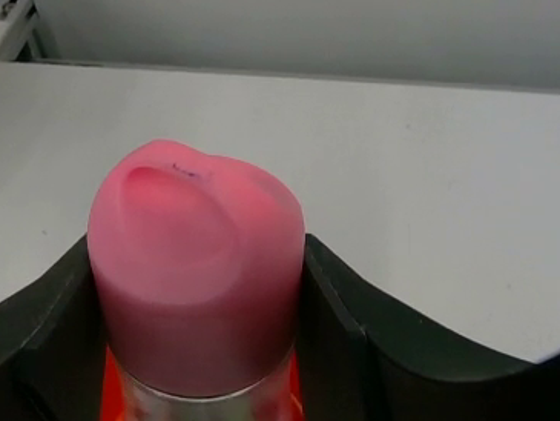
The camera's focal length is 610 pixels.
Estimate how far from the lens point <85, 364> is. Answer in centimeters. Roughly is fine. roughly 11 cm
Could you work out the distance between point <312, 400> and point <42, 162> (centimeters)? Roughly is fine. roughly 35 cm
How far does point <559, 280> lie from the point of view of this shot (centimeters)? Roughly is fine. roughly 37 cm
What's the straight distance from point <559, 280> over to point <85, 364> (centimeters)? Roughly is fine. roughly 32 cm
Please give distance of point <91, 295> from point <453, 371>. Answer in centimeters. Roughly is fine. roughly 7 cm
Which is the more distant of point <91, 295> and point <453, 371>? point <91, 295>
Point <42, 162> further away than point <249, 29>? nope
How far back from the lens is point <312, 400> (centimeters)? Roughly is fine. roughly 13 cm
